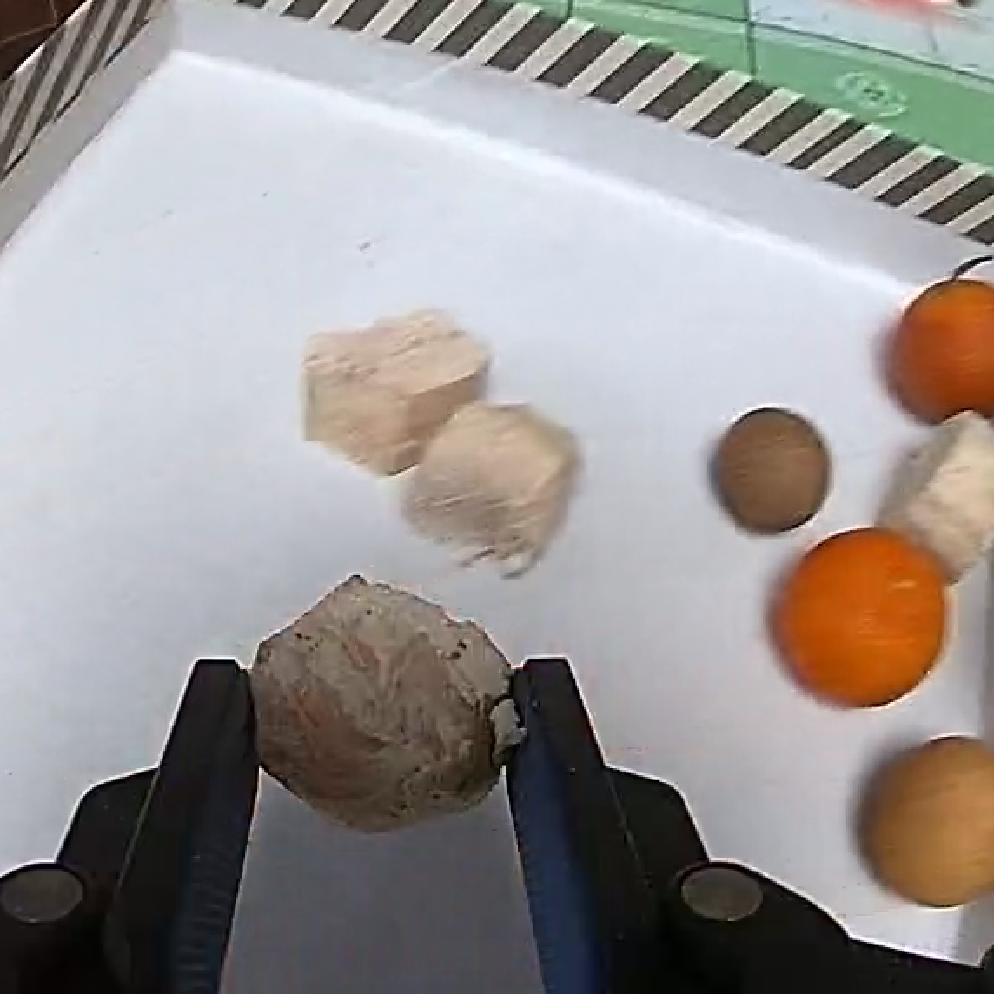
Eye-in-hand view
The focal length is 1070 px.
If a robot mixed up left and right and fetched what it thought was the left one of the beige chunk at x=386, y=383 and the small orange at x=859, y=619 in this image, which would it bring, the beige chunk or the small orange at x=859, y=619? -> the small orange
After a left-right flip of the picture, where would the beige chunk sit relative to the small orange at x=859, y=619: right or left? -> right
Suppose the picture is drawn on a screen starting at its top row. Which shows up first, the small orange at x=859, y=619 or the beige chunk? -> the beige chunk
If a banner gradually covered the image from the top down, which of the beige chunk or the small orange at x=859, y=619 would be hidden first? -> the beige chunk
